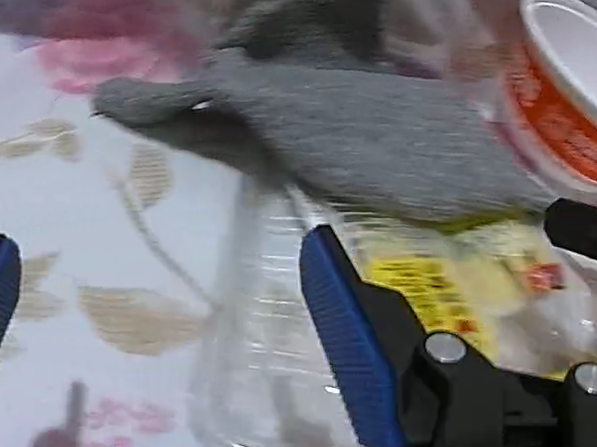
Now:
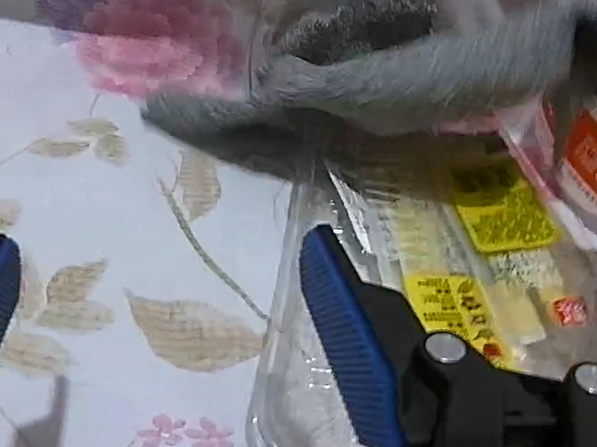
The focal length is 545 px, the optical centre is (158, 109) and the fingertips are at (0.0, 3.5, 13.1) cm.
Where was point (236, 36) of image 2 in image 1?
[189, 30]
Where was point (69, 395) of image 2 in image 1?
[19, 380]
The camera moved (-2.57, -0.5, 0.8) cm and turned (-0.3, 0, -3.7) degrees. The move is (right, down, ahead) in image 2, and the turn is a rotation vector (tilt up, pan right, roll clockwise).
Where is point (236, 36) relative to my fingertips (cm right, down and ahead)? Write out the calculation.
Same point in image 1: (189, 30)
Lens distortion: small
With the camera's turn undone = (189, 30) rotated by (0.3, 0, 3.7) degrees = (194, 29)
Parallax in x = 194 - 236 = -42 px
Pixels from centre = 194 - 158 = 36 px
Depth = (focal length * move right - pixels from centre * move ahead) / parallax = (545 * (-2.57) - 36 * 0.8) / (-42) = (-1400.65 - 28.8) / (-42) = -1429.45 / (-42) = 34.0 cm
Right of the camera = (x - centre x) * depth / focal length = (236 - 158) * 34.0 / 545 = 4.9 cm
Down from the camera = (y - centre y) * depth / focal length = (36 - 109) * 34.0 / 545 = -4.6 cm
Offset = (right, down, depth) - fingertips = (4.9, -4.6, 34.0) - (0.0, 3.5, 13.1) = (4.9, -8.1, 20.9) cm
Is that point where the fingertips would close? no
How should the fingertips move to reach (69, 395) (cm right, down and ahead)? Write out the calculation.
Same point in image 1: (19, 380)
Lens distortion: too large to triangulate
Estimated depth ≈ 16.8 cm
Right of the camera ≈ -3.1 cm
Down from the camera ≈ 9.9 cm
Offset = (right, down, depth) - fingertips = (-3.1, 9.9, 16.8) - (0.0, 3.5, 13.1) = (-3.1, 6.4, 3.7) cm
Is that point where the fingertips would close? no
